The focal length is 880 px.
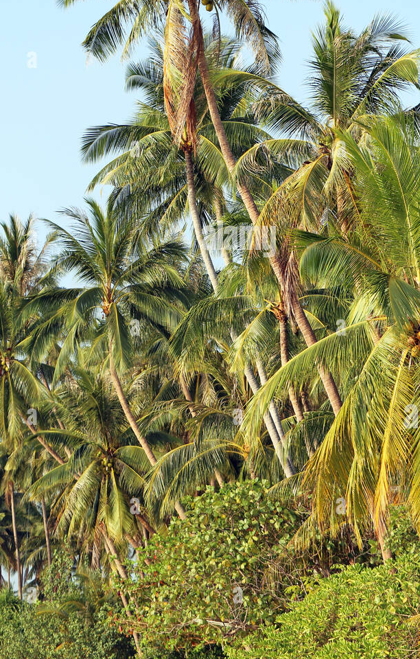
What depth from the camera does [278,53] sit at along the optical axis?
18574mm

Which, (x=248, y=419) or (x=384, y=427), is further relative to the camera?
(x=248, y=419)

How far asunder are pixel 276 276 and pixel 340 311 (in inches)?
113

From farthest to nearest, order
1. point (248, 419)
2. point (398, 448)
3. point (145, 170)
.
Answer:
1. point (145, 170)
2. point (248, 419)
3. point (398, 448)

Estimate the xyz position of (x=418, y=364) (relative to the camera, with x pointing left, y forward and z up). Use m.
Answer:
(-2.60, 10.90, -0.44)

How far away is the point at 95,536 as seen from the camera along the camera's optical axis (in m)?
27.1

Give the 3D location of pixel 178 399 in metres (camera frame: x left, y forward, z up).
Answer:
(0.98, 28.04, -2.19)

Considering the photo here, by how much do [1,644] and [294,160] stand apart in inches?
769

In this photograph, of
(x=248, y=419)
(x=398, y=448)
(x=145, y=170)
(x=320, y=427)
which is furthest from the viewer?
(x=145, y=170)

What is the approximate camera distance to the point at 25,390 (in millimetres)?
30972

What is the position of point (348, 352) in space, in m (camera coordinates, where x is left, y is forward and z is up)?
(-1.92, 12.14, -0.32)

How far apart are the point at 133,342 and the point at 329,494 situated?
16242 mm

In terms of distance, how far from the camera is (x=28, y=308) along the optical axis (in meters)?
26.0

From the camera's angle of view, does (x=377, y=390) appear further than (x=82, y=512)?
No

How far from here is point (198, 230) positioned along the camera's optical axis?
70.1 feet

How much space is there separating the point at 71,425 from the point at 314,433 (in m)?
11.9

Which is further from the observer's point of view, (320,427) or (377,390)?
(320,427)

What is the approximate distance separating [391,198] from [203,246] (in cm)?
1091

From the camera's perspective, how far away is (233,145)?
21.0 metres

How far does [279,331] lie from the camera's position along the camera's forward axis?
62.7ft

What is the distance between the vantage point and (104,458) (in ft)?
87.3

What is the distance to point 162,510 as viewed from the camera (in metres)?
21.8

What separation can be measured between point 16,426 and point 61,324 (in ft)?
18.0
